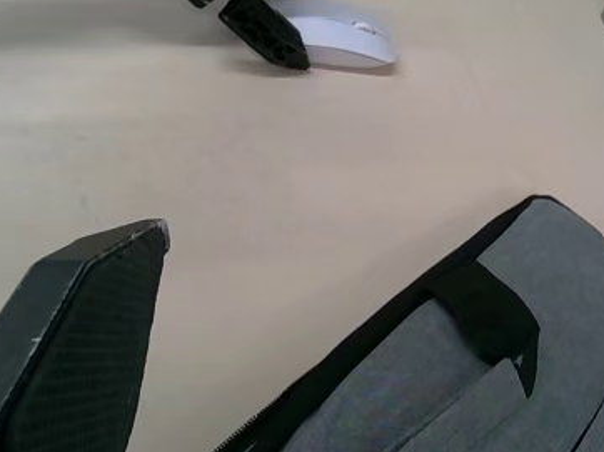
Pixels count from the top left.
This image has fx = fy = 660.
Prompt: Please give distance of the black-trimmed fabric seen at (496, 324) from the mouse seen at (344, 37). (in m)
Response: about 0.226 m

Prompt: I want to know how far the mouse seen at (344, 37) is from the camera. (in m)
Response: about 0.434 m

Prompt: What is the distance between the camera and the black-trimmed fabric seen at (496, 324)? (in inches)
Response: about 11.2 in

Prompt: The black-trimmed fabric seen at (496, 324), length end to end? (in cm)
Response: about 5.6 cm

